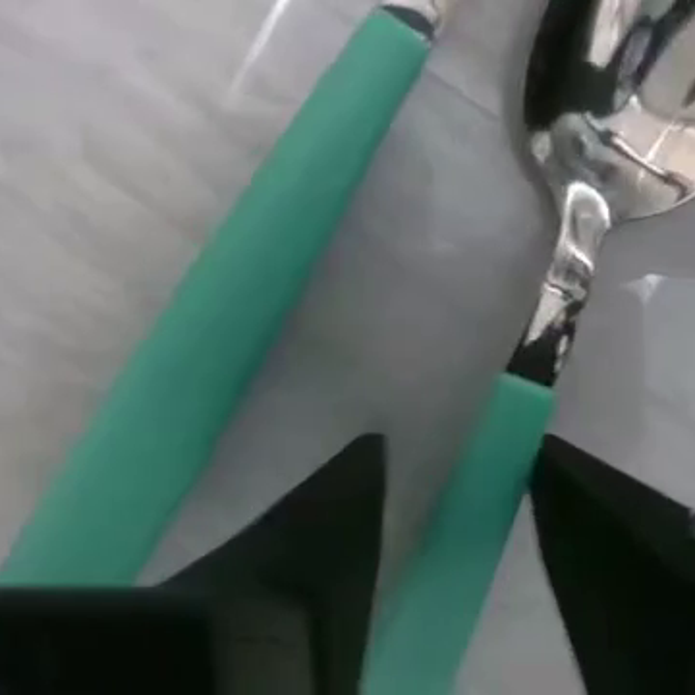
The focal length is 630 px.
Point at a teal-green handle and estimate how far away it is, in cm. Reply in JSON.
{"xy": [431, 614], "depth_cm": 8.8}
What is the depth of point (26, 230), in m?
0.084
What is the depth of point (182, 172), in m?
0.084
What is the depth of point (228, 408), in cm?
8.3
